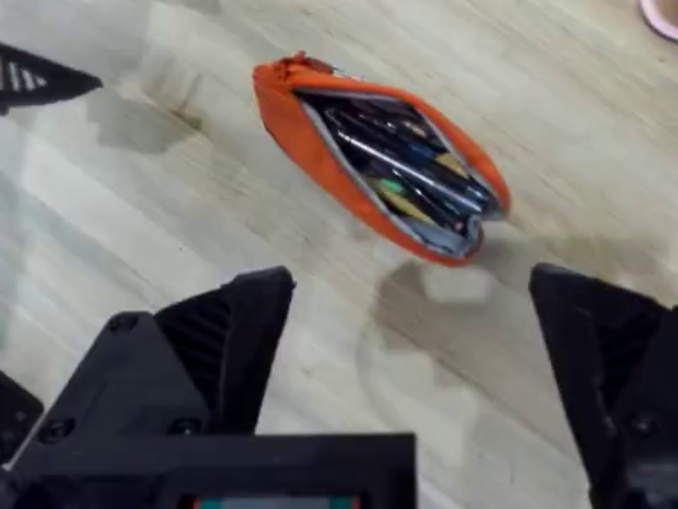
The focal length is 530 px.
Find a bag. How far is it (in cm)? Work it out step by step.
Position in the image: (387, 155)
Edges: (268, 64), (481, 229)
Size in the image = √((481 - 268)² + (229 - 64)²) = 269 px
True size ≈ 20.7 cm
Depth = focal length · true size / size in the image = 530 · 20.7 / 269 = 40.8 cm
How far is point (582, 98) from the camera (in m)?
0.460
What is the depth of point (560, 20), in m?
0.463
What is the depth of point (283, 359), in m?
0.472
